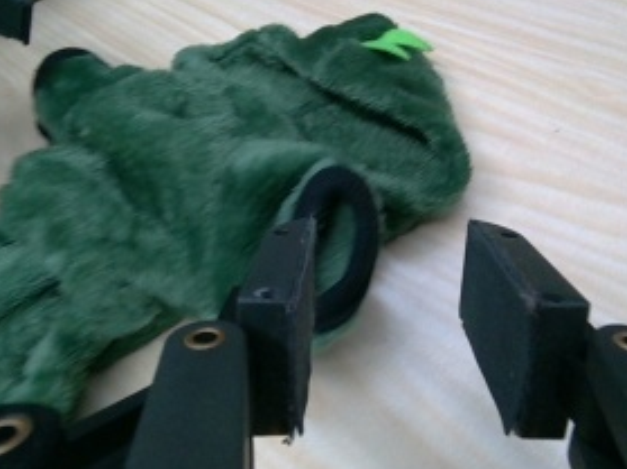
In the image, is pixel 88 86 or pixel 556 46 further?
pixel 556 46

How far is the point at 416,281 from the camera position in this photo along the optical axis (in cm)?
17.7

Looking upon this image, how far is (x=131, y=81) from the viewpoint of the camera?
0.184 m

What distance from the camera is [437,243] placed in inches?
7.25

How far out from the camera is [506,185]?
0.193 meters

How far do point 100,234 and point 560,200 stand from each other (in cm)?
16.8

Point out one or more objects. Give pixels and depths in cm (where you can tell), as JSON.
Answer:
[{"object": "black cuff ring", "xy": [344, 247]}, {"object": "bright green tag", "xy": [398, 39], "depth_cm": 20.5}]

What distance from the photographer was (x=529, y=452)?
14.2cm

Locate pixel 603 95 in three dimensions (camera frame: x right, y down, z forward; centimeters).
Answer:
(13.1, -6.3, 21.0)

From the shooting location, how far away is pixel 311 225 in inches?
3.87

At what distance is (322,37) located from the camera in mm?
204

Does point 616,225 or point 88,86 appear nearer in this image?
point 616,225

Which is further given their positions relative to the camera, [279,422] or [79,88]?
[79,88]

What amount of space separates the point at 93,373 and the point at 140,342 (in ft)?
0.065

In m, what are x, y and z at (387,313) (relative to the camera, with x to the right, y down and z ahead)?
(0.027, 0.028, 0.172)

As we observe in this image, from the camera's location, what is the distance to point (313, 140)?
0.646 ft

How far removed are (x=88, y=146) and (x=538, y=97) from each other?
19.0 centimetres

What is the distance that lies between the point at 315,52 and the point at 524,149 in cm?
9.7
